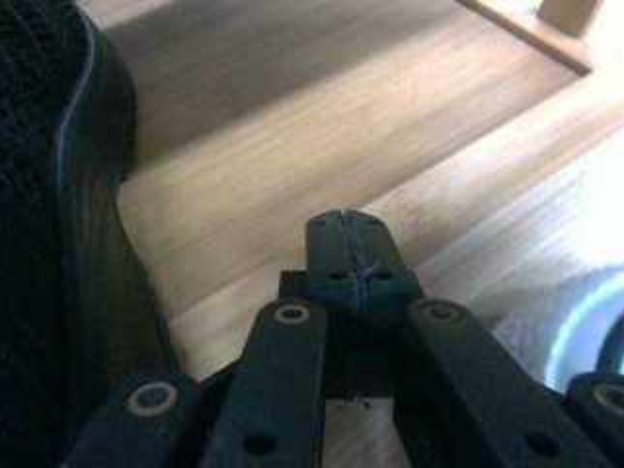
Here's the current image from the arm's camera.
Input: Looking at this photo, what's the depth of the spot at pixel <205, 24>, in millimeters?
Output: Around 189 millimeters.
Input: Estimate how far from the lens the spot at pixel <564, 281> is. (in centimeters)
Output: About 11.8 centimeters from the camera.
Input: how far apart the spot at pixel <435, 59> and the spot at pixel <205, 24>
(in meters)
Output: It comes to 0.102 meters.
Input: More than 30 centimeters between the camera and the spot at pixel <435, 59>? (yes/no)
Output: No.
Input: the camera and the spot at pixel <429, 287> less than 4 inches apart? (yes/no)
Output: No.
